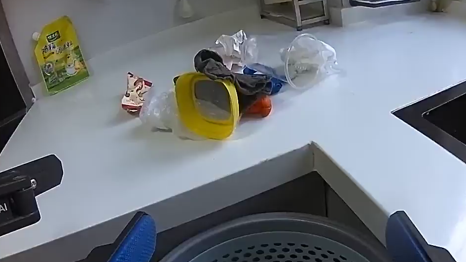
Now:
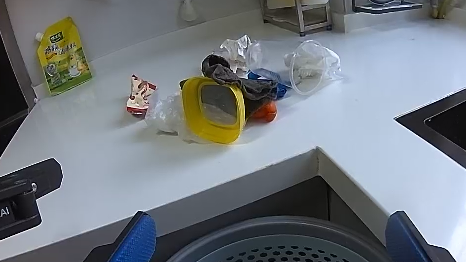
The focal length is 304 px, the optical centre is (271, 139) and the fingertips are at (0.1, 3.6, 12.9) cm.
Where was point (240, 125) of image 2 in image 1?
[234, 121]
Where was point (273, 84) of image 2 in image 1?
[267, 79]
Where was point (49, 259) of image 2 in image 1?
[46, 256]
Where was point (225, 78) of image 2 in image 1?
[217, 73]
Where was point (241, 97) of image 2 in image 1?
[234, 92]
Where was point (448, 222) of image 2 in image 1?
[448, 219]
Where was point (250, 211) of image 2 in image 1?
[246, 207]
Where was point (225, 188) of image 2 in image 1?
[220, 184]
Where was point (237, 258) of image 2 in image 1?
[234, 255]
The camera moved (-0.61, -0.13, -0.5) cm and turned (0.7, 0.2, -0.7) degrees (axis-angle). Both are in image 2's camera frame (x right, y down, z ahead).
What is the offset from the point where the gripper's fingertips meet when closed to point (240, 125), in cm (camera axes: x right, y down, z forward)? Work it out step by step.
In image 1: (234, 121)
Lens distortion: small
Without the rotation = (234, 121) rotated by (-0.7, -0.2, 0.7) degrees = (233, 124)
Shift in x = 233 - 240 = -7 px, too small to triangulate
Estimated depth ≈ 30.8 cm
Right of the camera = (x - centre x) · depth / focal length = (240 - 271) · 30.8 / 304 = -3.1 cm
Down from the camera = (y - centre y) · depth / focal length = (125 - 139) · 30.8 / 304 = -1.4 cm
Offset = (right, down, depth) - fingertips = (-3.1, -1.4, 30.8) - (0.1, 3.6, 12.9) = (-3.2, -5.0, 17.9) cm
Would closing now pinch that exact spot? no
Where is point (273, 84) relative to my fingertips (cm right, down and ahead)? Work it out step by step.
In image 1: (267, 79)
Lens distortion: small
Without the rotation = (267, 79) rotated by (-0.7, -0.2, 0.7) degrees = (267, 83)
Shift in x = 267 - 273 = -6 px, too small to triangulate
Estimated depth ≈ 32.9 cm
Right of the camera = (x - centre x) · depth / focal length = (273 - 271) · 32.9 / 304 = 0.2 cm
Down from the camera = (y - centre y) · depth / focal length = (84 - 139) · 32.9 / 304 = -6.0 cm
Offset = (right, down, depth) - fingertips = (0.2, -6.0, 32.9) - (0.1, 3.6, 12.9) = (0.1, -9.6, 20.0) cm
Would closing now pinch that exact spot? no
